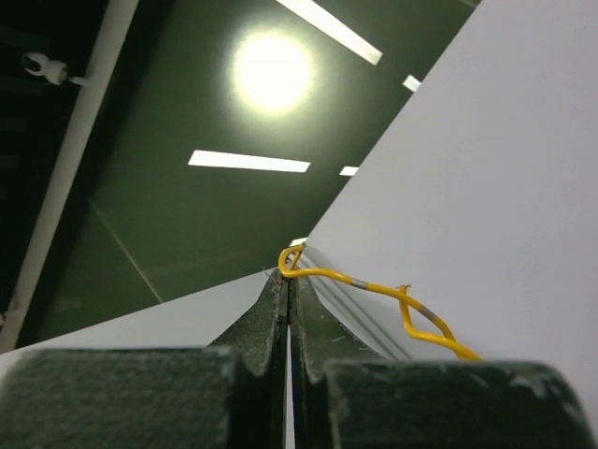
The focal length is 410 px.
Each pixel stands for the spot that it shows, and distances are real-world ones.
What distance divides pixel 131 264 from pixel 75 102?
2.016 ft

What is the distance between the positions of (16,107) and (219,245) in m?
0.94

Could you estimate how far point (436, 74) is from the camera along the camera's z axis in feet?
2.27

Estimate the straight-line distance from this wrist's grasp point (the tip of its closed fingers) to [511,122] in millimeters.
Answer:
623

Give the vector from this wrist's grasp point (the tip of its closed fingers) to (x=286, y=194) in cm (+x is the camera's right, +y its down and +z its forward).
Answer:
(-5.9, -16.6, 180.5)

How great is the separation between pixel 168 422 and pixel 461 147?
724 mm

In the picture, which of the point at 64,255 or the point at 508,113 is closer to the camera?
the point at 508,113

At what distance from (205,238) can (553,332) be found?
56.08 inches

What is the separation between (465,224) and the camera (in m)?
0.69

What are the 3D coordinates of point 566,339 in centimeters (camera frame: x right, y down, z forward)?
(41.8, 17.9, 63.2)

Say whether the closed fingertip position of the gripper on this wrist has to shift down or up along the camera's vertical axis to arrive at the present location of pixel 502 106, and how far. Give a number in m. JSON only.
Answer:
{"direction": "up", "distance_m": 0.208}

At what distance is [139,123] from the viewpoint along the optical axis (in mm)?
1366

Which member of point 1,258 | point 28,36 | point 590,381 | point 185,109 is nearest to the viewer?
point 590,381

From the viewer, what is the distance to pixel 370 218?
78.0 centimetres

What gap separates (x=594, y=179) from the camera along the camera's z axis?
1.941 feet

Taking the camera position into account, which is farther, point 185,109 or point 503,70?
point 185,109

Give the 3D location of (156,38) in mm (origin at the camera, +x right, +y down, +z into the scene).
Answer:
(-444, -578, 1240)

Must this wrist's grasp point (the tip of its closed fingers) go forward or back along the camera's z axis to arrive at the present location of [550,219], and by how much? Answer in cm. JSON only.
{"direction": "forward", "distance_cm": 47.7}

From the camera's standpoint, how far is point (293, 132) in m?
1.74

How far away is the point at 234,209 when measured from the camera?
5.937 feet

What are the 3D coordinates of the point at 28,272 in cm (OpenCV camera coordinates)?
(-102.6, 18.2, 149.7)

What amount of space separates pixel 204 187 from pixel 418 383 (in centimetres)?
165.8

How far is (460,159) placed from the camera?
68.5 cm

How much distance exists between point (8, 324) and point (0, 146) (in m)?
0.79

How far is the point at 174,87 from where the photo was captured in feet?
4.40

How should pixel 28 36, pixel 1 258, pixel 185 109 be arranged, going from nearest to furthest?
pixel 28 36, pixel 185 109, pixel 1 258

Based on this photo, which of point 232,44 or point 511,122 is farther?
point 232,44
